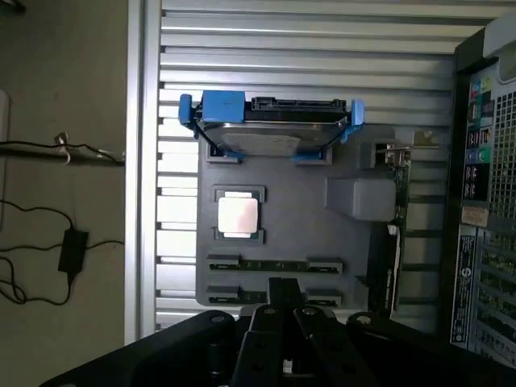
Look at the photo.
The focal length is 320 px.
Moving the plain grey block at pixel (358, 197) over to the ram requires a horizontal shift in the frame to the left.
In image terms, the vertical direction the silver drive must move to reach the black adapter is down.
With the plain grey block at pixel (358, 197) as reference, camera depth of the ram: farther.
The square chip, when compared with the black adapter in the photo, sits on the right.
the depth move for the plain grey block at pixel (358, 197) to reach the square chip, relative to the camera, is farther
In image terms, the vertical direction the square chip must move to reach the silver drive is up.
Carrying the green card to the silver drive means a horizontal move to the left in the frame.
